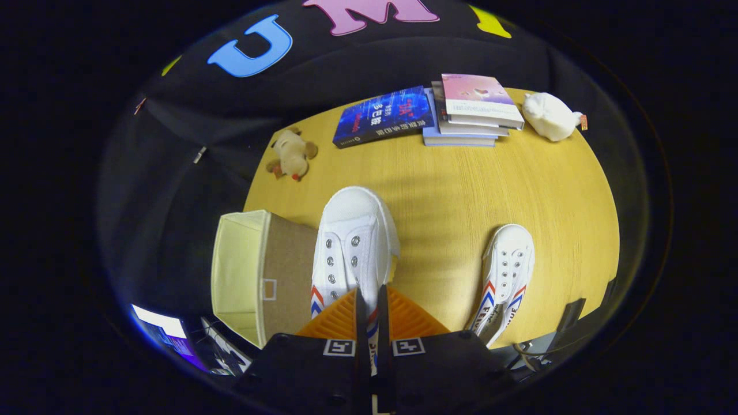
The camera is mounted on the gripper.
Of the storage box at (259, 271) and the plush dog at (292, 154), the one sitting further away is the plush dog.
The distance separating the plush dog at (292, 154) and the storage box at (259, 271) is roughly 16.1 in.
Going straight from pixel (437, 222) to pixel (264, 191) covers 22.5 in.
